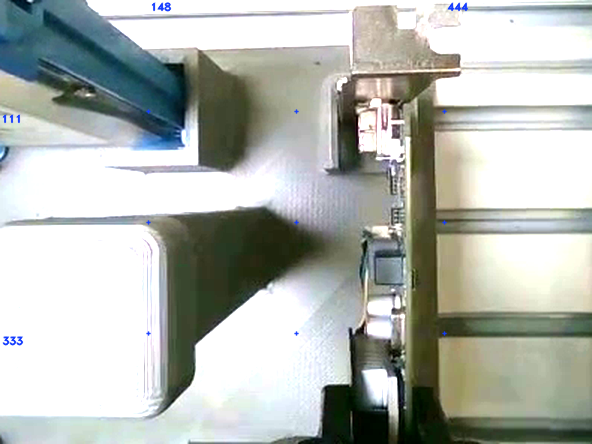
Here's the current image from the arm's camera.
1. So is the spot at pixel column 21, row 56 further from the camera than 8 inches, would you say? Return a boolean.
False
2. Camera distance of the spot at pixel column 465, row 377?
Approx. 8.9 inches
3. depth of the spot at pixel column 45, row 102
Approx. 5.7 inches
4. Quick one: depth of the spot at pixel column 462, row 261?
Approx. 8.8 inches
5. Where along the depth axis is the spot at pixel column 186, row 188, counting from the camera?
Approx. 9.1 inches
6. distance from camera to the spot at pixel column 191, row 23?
Approx. 9.2 inches
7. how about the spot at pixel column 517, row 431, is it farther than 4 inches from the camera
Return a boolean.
True
